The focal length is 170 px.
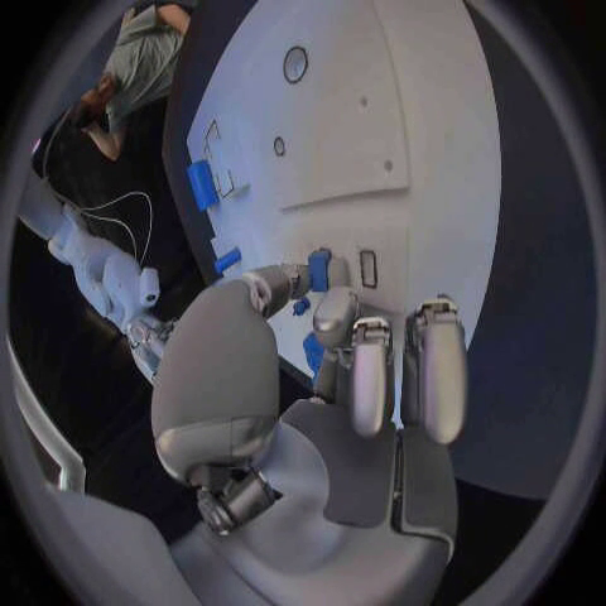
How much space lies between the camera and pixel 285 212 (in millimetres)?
145

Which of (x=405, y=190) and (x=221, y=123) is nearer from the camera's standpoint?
(x=405, y=190)

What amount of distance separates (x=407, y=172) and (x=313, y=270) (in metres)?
0.081

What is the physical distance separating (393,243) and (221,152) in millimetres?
180

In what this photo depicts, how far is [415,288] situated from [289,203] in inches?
4.25

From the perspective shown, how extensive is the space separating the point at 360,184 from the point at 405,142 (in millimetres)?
34

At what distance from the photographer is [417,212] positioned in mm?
81

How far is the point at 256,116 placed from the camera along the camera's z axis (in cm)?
10.9

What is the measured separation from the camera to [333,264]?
0.403ft

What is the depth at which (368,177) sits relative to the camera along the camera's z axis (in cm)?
8.5

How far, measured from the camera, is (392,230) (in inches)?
3.70

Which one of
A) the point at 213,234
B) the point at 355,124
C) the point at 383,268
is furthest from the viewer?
the point at 213,234

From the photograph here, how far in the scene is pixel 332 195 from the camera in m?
0.104

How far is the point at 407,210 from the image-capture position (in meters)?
0.084

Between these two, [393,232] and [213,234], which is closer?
[393,232]

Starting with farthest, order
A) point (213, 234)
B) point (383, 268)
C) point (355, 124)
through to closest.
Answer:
1. point (213, 234)
2. point (383, 268)
3. point (355, 124)

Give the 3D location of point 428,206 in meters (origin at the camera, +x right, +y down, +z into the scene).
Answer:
(0.068, -0.043, 0.075)

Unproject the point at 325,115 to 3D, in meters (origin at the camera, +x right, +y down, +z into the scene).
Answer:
(0.012, -0.092, 0.080)

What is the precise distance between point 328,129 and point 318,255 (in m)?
0.070

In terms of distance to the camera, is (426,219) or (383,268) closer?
(426,219)

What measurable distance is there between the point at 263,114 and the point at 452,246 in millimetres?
155

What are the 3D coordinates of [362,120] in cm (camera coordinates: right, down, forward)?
(3.2, -8.0, 7.0)

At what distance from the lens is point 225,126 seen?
0.127 metres
